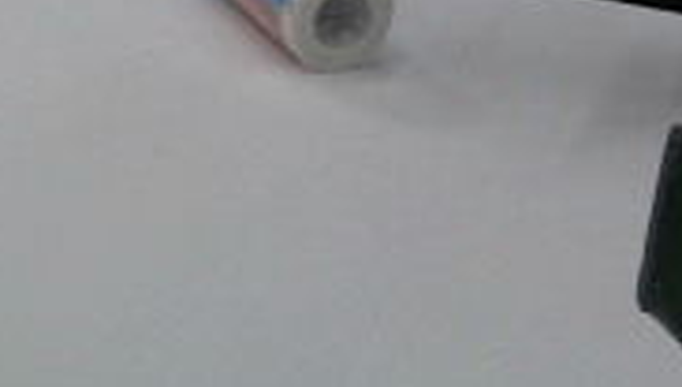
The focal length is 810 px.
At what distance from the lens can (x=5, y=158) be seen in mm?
320

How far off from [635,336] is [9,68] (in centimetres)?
30.2

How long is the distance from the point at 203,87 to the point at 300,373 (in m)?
0.199

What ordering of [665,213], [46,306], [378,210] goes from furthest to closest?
1. [378,210]
2. [46,306]
3. [665,213]

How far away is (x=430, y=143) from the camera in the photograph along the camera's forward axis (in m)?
0.380

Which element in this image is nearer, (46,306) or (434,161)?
(46,306)

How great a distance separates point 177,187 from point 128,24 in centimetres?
18.7

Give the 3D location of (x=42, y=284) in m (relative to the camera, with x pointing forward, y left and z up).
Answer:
(0.257, 0.098, -0.031)

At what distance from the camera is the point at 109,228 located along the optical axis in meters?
0.289

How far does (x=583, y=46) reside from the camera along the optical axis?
0.500 m

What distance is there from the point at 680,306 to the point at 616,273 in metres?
0.234

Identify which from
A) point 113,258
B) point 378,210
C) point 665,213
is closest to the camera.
point 665,213

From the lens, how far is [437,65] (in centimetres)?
46.0

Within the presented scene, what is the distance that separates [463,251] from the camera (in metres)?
0.312

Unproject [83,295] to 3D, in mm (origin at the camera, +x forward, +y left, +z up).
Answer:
(256, 83, -34)

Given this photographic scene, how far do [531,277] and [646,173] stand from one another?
106mm

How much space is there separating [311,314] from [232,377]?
0.039 m

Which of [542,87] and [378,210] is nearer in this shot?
[378,210]

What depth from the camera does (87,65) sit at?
411 millimetres

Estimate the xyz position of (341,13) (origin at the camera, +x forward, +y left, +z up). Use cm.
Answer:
(42.1, 0.1, 9.4)

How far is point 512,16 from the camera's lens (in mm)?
536

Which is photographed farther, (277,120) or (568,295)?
(277,120)

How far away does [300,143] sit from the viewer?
0.365m
